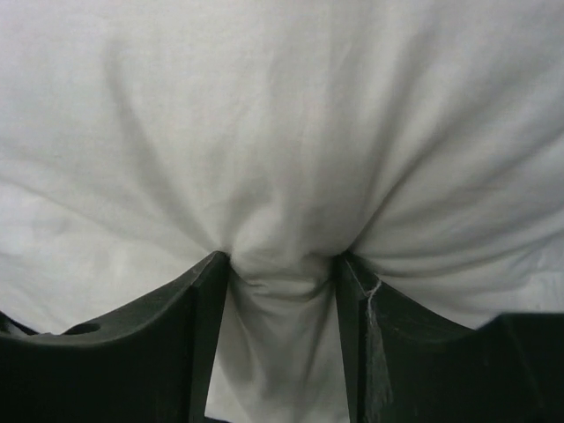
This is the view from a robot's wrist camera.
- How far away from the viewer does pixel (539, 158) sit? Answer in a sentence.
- The range from the camera to pixel (539, 158) is 4 inches.
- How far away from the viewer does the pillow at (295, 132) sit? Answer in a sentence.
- The range from the camera to the pillow at (295, 132) is 4 inches.
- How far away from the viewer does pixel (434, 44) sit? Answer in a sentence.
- The range from the camera to pixel (434, 44) is 4 inches.
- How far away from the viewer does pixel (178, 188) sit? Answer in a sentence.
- The range from the camera to pixel (178, 188) is 5 inches.
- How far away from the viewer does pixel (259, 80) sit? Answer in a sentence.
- The range from the camera to pixel (259, 80) is 4 inches.
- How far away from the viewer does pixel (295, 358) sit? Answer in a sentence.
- The range from the camera to pixel (295, 358) is 6 inches.
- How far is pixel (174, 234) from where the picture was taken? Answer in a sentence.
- Pixel (174, 234) is at a depth of 6 inches.
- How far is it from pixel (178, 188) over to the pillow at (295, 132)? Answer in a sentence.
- The distance separating pixel (178, 188) and the pillow at (295, 132) is roughly 2 inches.
